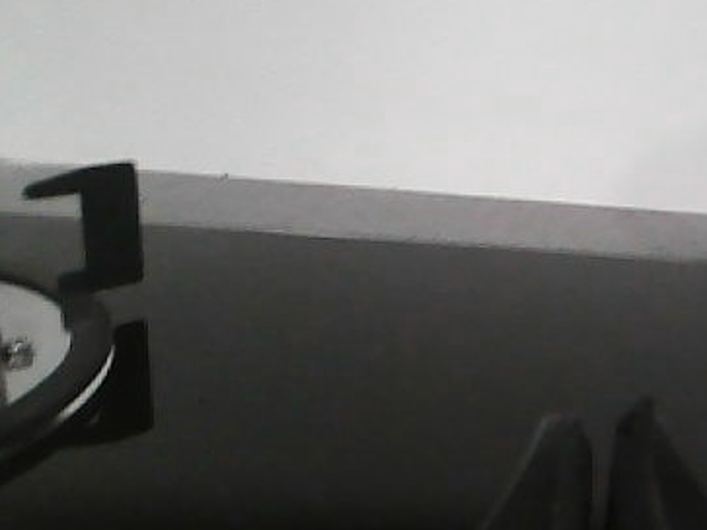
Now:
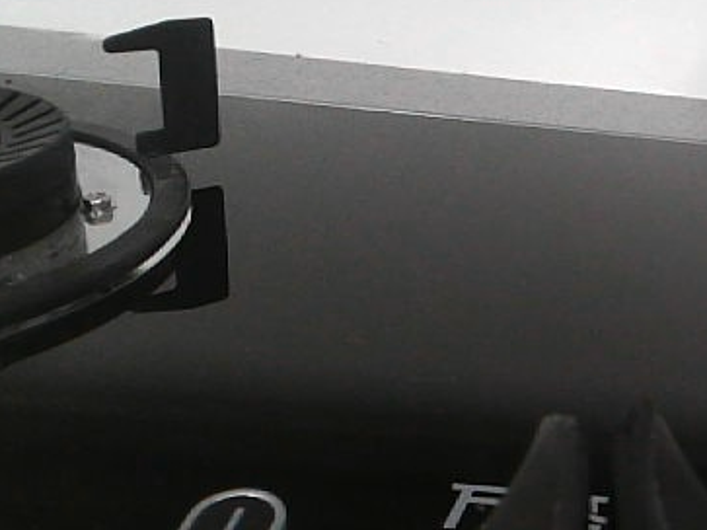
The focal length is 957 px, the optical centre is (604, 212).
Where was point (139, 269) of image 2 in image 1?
[61, 416]
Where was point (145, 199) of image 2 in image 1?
[66, 342]
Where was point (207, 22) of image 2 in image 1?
[128, 166]
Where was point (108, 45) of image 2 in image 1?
[30, 192]
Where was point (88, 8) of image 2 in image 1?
[9, 134]
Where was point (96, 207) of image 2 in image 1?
[16, 352]
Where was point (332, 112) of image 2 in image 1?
[259, 235]
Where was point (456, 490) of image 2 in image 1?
out of view
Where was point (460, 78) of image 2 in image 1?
[389, 194]
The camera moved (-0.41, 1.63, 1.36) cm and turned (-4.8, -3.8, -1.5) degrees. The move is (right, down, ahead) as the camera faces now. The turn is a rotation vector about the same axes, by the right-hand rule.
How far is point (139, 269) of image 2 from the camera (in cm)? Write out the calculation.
Match in image 1: (61, 416)
Lens distortion: small
Corrected for the turn = (61, 416) rotated by (4.8, 3.8, 1.5) degrees = (145, 315)
Disparity in y = 315 - 269 = 46 px
Pixels from centre = 315 - 212 = 103 px
Depth = (focal length · move down - pixels from centre · move ahead) / disparity = (957 · 1.63 - 103 · 1.36) / 46 = (1559.91 - 140.08) / 46 = 1419.83 / 46 = 30.9 cm
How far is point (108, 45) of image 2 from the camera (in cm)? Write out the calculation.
Match in image 1: (30, 192)
Lens distortion: too large to triangulate
Depth by eye ≈ 35.1 cm
